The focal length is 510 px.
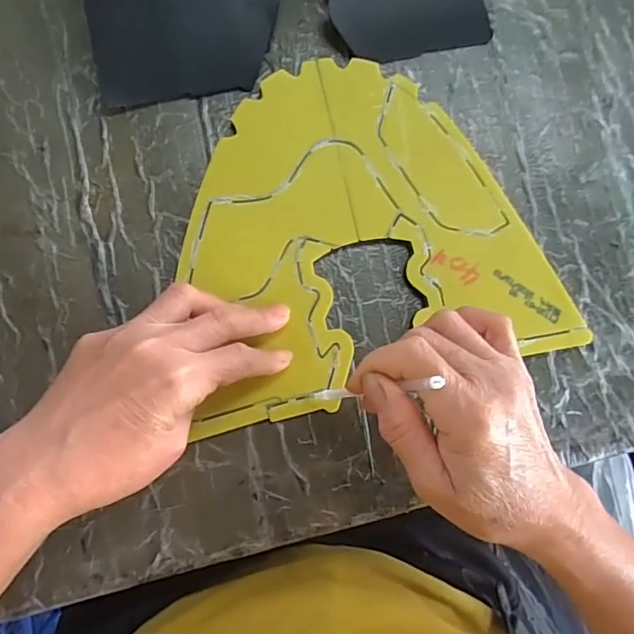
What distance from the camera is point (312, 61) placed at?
0.331 m

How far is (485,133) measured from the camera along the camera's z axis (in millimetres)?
347

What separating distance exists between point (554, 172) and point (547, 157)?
1.1 cm

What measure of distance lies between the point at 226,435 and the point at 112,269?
0.122m

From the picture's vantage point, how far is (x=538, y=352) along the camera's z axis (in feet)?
1.082

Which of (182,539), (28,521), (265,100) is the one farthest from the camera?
(265,100)

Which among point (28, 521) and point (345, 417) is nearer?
point (28, 521)

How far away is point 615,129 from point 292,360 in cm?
27.3

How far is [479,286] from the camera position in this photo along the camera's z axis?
328mm

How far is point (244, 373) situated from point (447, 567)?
225 mm

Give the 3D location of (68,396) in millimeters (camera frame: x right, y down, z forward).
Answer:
(-113, 36, 234)

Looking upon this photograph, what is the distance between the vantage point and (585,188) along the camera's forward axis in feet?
1.140

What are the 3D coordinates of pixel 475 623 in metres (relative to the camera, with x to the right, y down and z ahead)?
(0.108, 0.208, 0.348)

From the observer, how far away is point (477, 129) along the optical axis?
0.347m

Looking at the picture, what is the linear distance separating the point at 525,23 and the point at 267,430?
1.082 feet

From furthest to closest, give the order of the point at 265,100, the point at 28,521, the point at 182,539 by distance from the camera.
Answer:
the point at 265,100, the point at 182,539, the point at 28,521

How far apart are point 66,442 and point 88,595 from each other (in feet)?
0.395

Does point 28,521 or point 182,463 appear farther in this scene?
point 182,463

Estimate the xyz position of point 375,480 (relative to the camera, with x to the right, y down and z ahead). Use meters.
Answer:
(0.035, 0.098, 0.309)

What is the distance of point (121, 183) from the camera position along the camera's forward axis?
31.6 centimetres

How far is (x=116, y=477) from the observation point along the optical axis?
22.9cm

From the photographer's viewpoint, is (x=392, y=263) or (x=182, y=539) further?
(x=392, y=263)

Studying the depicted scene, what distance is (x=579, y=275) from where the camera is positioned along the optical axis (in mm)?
342
